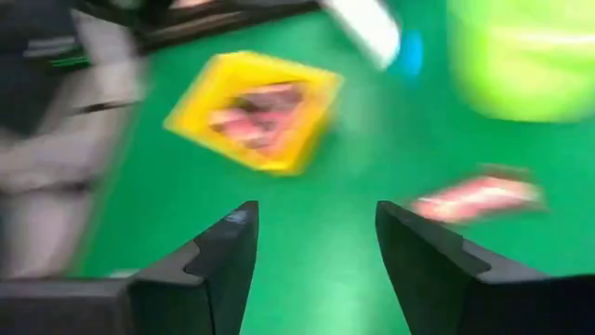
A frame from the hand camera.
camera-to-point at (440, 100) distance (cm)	31.6
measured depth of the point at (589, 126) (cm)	25.5
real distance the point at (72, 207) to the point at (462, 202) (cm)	52.7
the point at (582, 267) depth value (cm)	22.0
